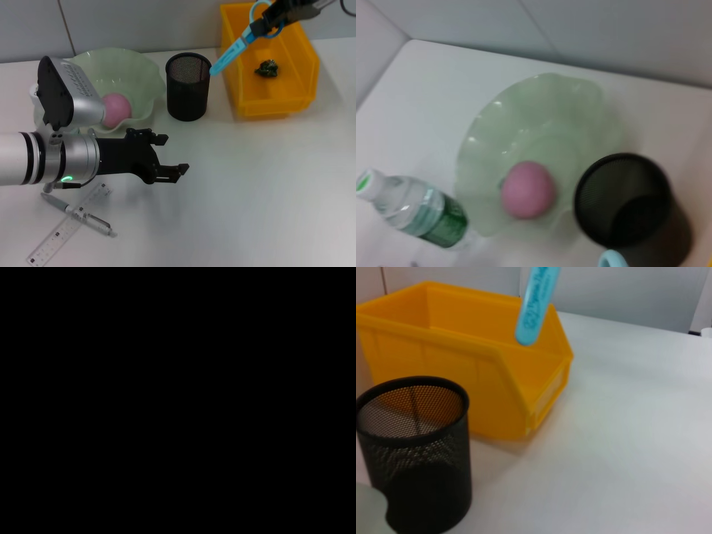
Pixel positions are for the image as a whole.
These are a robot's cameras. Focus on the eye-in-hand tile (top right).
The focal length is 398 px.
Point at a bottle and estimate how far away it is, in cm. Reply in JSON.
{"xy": [415, 212], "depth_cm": 44.1}
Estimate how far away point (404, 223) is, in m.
0.44
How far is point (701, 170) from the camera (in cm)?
41.1
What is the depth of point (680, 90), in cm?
46.7
